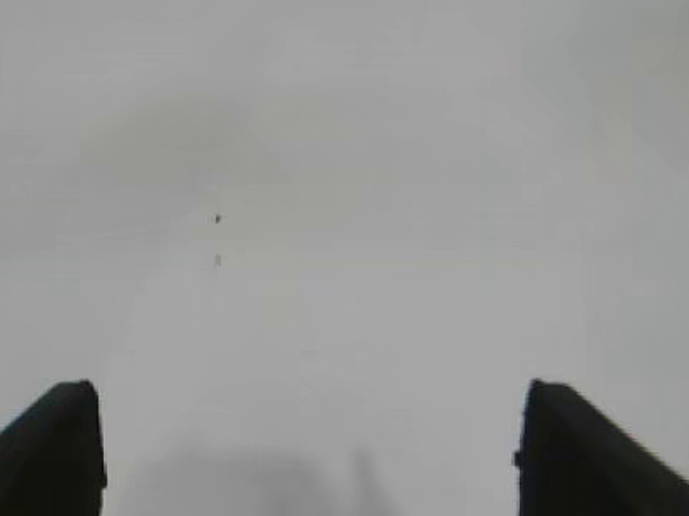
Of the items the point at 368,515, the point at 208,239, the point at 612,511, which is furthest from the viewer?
the point at 208,239

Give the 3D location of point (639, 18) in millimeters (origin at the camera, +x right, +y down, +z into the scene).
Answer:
(134, -109, 410)

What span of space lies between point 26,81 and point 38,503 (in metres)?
0.373

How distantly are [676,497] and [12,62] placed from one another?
0.414 metres

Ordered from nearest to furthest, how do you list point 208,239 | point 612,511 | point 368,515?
point 612,511, point 368,515, point 208,239

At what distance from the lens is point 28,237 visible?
1.333ft

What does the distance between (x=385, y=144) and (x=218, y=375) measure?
12.7 cm

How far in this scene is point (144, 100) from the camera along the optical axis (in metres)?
0.423

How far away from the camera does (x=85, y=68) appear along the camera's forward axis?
43.1 centimetres

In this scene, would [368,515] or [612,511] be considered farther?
[368,515]

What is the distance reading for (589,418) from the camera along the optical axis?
0.109m

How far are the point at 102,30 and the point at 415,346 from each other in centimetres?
22.1

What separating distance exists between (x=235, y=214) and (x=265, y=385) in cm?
7.9

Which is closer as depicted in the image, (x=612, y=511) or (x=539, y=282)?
(x=612, y=511)

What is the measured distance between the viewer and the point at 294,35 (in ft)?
1.399

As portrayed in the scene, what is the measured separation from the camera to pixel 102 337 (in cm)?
38.8

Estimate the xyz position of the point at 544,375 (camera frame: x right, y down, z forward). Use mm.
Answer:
(80, 47, 362)

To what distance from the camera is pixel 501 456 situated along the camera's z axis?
0.353 m

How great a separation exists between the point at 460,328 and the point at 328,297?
57 millimetres

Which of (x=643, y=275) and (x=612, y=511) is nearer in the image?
(x=612, y=511)

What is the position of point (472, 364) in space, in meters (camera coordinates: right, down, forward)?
(0.052, 0.044, 0.366)

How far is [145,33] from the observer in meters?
0.434

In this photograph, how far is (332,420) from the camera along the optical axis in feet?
1.197
